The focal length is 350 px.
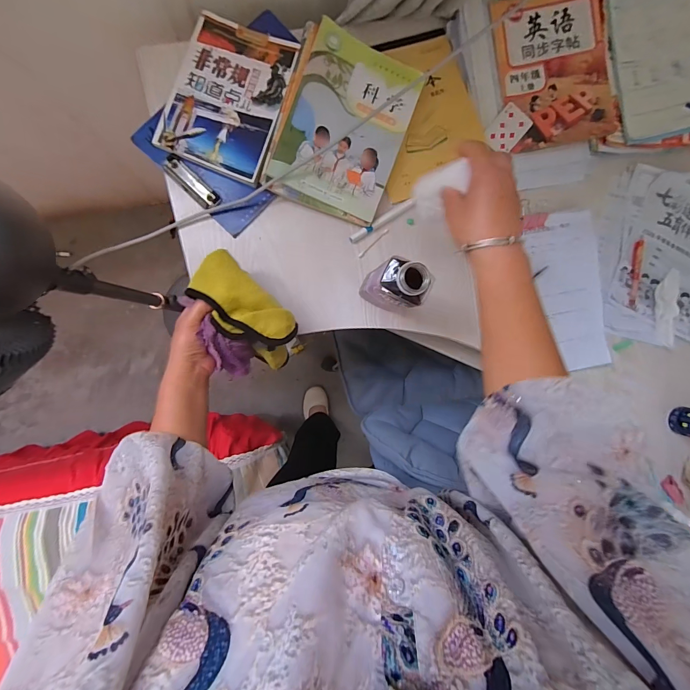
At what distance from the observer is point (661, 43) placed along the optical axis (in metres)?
0.620

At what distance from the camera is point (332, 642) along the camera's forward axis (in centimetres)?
21.1

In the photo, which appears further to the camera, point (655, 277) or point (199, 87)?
point (655, 277)

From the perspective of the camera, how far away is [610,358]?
650 mm

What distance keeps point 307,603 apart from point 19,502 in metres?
1.008

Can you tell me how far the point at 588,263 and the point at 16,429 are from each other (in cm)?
177.9

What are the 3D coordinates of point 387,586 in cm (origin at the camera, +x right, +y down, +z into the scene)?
(3.0, 17.1, 24.8)

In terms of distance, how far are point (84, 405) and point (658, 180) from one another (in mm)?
1768

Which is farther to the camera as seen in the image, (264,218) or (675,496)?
(675,496)

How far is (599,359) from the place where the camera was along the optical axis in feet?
2.137

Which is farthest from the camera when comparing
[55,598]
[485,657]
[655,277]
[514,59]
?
[655,277]

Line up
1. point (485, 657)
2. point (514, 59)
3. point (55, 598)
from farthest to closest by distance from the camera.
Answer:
point (514, 59) > point (55, 598) > point (485, 657)

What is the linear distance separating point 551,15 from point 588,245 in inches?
15.81

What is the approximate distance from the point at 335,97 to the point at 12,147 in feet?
2.620

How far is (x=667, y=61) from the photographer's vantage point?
623mm

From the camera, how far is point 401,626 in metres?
0.220

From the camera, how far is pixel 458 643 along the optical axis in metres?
0.204

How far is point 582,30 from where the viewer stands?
58.8 centimetres

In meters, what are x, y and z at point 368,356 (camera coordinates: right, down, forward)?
(0.059, 0.026, 0.873)

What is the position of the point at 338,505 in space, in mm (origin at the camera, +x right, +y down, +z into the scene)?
(-6, 152, 330)

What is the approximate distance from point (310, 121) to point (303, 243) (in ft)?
0.613

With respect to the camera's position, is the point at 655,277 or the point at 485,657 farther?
the point at 655,277

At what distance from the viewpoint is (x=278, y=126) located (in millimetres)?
538
